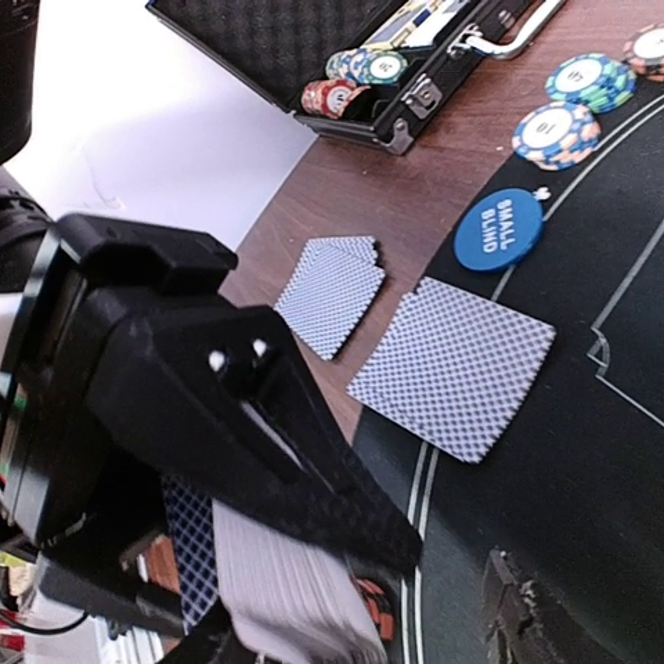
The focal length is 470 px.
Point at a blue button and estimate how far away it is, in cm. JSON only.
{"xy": [501, 228], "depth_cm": 21.7}
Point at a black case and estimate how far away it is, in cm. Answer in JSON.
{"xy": [277, 44], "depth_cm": 44.0}
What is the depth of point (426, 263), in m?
0.26
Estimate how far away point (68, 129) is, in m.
0.40
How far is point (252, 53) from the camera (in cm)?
43.6
